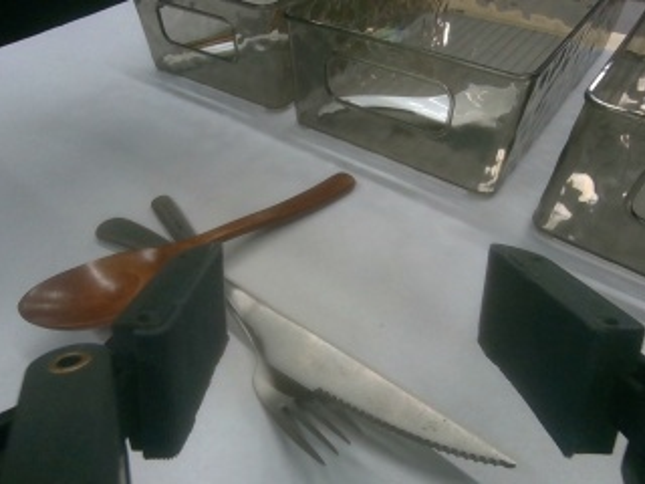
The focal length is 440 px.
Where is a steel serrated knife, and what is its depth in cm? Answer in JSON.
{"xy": [301, 355], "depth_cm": 17.9}
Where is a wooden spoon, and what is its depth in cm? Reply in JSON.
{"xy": [83, 297], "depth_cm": 18.9}
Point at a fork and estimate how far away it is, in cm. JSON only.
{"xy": [295, 406], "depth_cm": 17.6}
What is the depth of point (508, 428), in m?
0.17
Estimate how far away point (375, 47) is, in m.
0.24
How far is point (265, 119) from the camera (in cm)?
32.7
